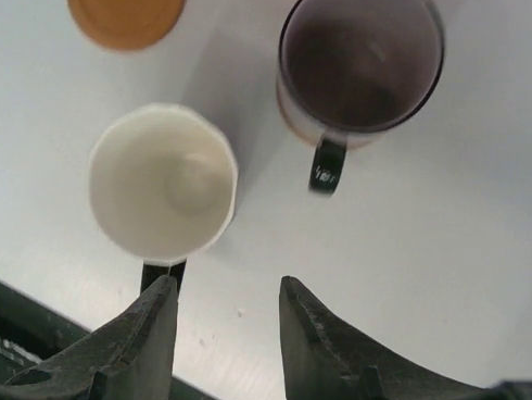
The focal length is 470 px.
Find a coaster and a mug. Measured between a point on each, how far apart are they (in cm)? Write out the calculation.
Coaster: at (125, 1), depth ≈ 34.9 cm
Mug: at (362, 37), depth ≈ 31.7 cm
Gap in the image plane ≈ 17.3 cm
Depth gap = 34.9 - 31.7 = 3.2 cm
Distance = √(gap in the image plane² + depth gap²) = √(17.3² + 3.2²) = 17.6 cm
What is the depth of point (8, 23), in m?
0.361
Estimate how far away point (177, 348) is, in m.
0.369
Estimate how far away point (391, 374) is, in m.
0.075
